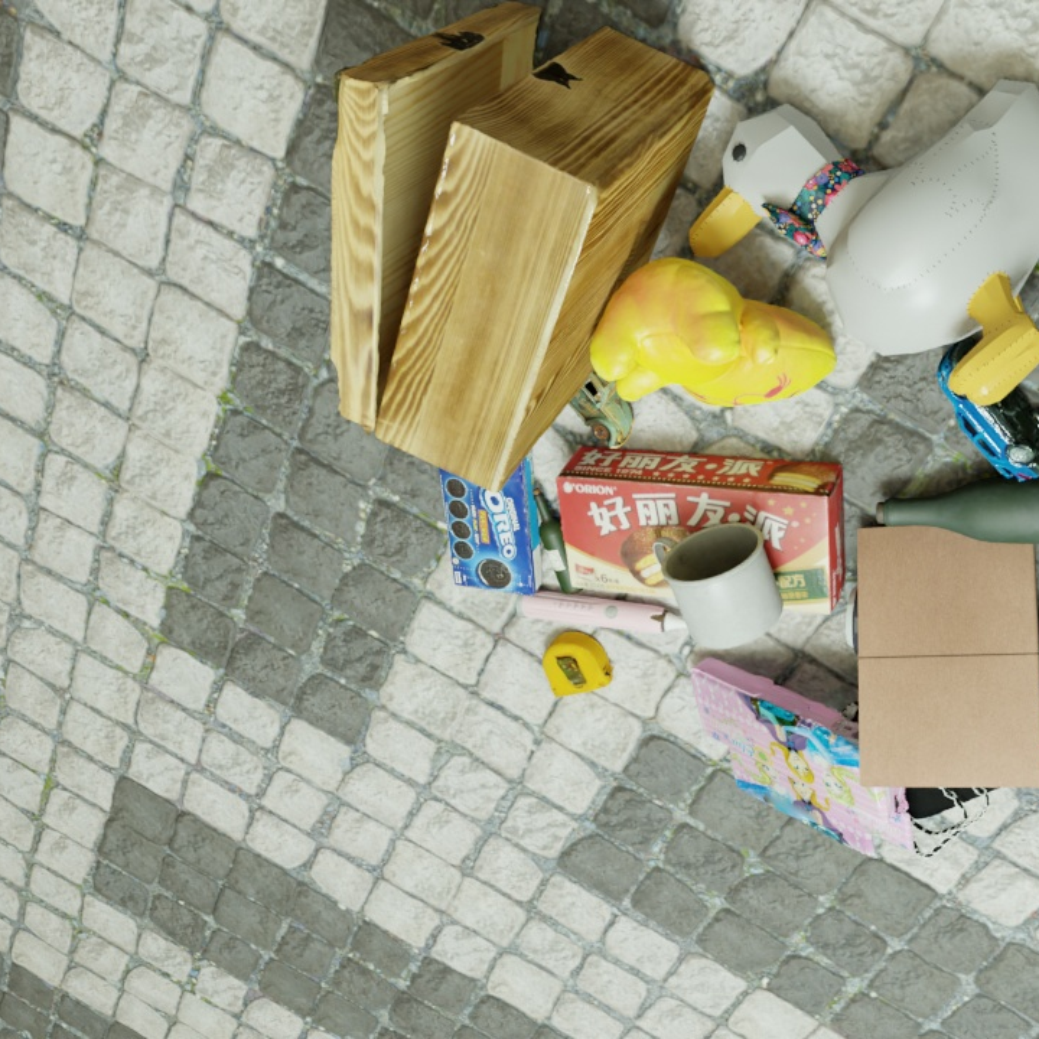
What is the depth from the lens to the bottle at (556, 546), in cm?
119.3
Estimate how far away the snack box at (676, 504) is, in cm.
111.8
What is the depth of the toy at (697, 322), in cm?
97.5
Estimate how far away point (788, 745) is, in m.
1.15
